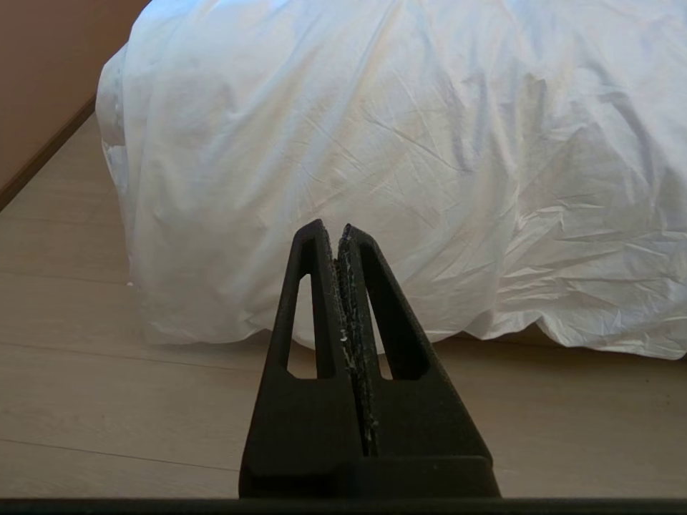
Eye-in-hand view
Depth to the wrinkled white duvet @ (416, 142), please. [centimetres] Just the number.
60

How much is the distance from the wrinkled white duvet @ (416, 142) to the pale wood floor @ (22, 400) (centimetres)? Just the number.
85

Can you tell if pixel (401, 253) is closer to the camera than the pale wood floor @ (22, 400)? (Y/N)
Y

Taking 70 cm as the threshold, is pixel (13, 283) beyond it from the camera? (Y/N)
Y

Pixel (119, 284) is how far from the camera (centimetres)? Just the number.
105

